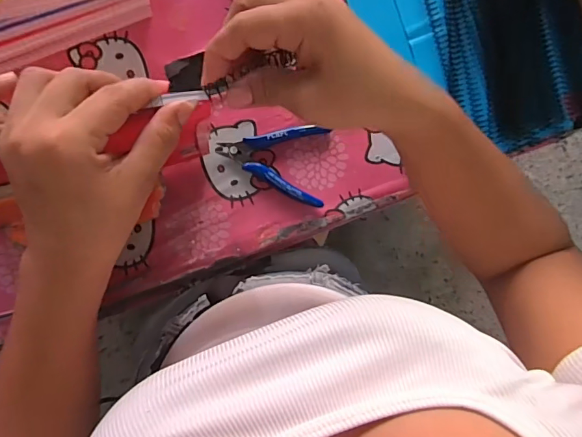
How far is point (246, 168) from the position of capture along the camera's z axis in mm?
483

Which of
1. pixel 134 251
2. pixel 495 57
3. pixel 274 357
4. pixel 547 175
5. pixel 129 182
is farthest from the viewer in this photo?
pixel 547 175

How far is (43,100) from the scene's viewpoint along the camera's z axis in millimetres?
237

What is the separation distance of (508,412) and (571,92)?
0.50 m

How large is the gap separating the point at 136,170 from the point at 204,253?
0.23 meters

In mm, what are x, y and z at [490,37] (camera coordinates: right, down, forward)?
(226, -203, 532)

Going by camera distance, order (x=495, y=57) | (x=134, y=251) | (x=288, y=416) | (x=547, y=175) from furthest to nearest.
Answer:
(x=547, y=175), (x=495, y=57), (x=134, y=251), (x=288, y=416)

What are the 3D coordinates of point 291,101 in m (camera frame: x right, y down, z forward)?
(0.000, -0.066, 0.262)

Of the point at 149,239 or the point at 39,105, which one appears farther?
the point at 149,239

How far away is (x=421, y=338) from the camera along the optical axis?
22.1cm

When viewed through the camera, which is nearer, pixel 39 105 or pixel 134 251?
pixel 39 105

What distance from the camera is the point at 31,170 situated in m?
0.23

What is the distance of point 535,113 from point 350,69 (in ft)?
1.26

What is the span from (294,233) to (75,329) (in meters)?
0.26

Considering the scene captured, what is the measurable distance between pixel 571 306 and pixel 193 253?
13.36 inches

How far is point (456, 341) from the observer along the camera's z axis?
0.727 feet

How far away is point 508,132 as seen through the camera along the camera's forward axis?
1.759 ft

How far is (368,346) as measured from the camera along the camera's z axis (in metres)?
0.22

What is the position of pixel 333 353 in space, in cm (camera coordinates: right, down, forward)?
(2.1, 6.8, 21.7)

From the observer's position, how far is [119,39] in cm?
47.5

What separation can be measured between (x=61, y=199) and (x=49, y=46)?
0.28 meters

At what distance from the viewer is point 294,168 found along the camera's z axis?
49.1 cm

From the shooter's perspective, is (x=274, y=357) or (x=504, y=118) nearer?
(x=274, y=357)
